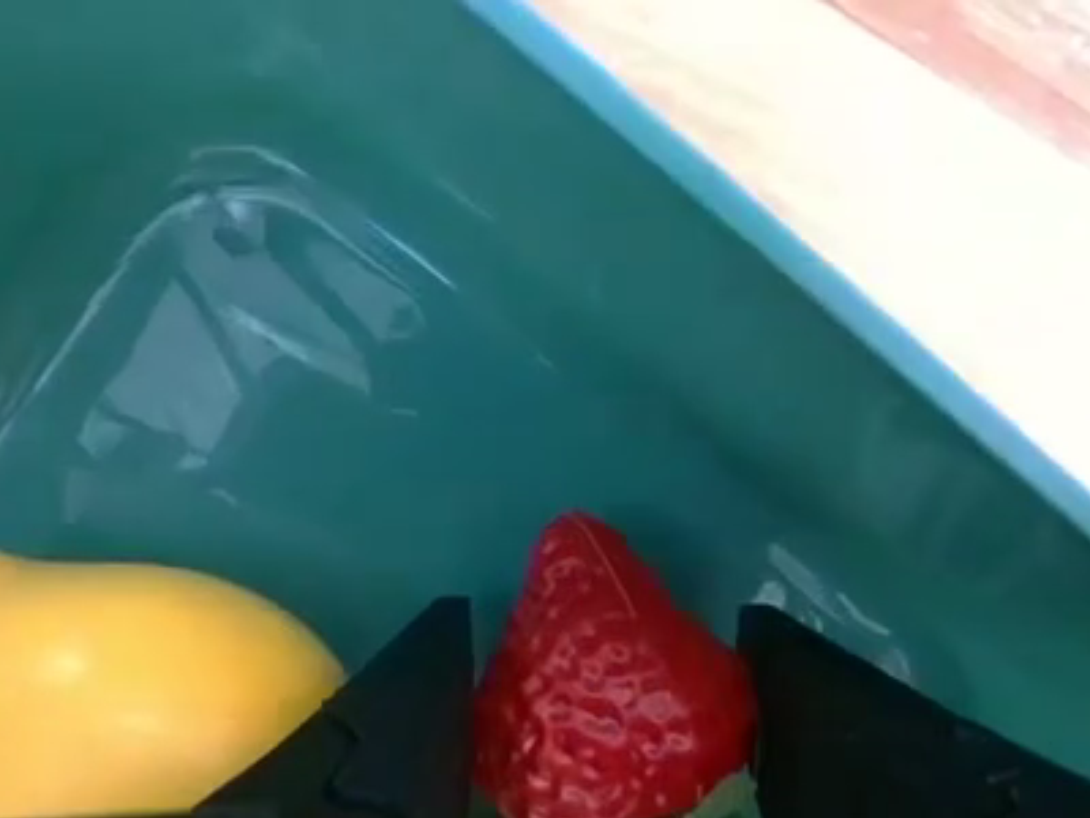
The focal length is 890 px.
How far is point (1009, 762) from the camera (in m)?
0.067
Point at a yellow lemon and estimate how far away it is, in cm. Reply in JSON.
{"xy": [118, 677], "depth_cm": 8.3}
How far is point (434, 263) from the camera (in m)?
0.107
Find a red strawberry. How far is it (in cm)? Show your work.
Position in the image: (614, 704)
Edge pixels: (491, 794), (682, 611)
Size in pixels = sqrt((682 - 491)**2 + (794 - 611)**2) = 265 px
Physical size ~ 2.6 cm
Distance from the camera = focal length * physical size / size in pixels = 890 * 2.6 / 265 = 8.7 cm
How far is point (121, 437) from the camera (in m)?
0.110
